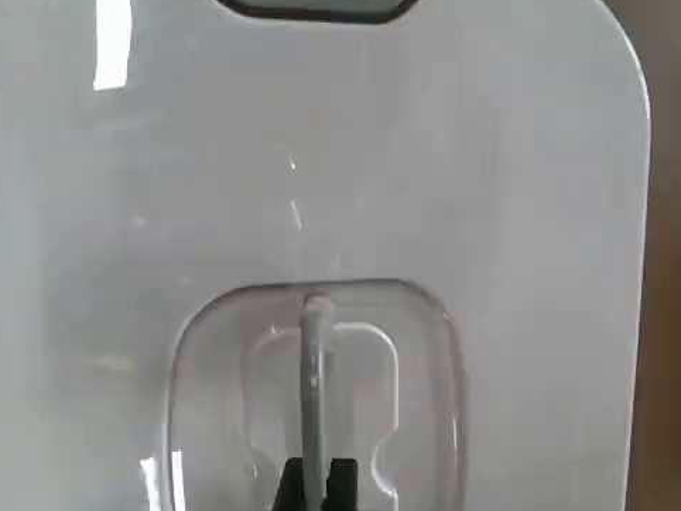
Depth to the spot at pixel column 416, row 326, please.
Answer:
0.173 meters
How far from the camera would you say the spot at pixel column 448, row 6 is?
Answer:
0.161 meters
Depth of the spot at pixel column 147, row 288 from the viewer?
Answer:
0.155 meters
